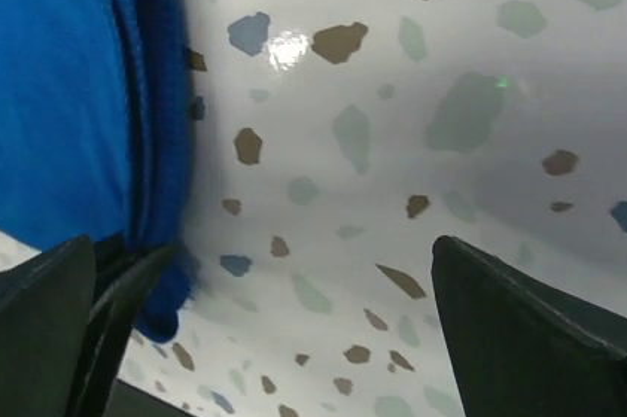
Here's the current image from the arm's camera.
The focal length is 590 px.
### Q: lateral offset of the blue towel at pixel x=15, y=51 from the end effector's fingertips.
left by 10.7 cm

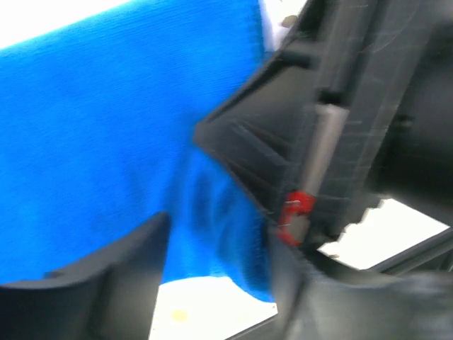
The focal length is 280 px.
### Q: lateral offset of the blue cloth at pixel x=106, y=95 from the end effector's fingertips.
left by 6.0 cm

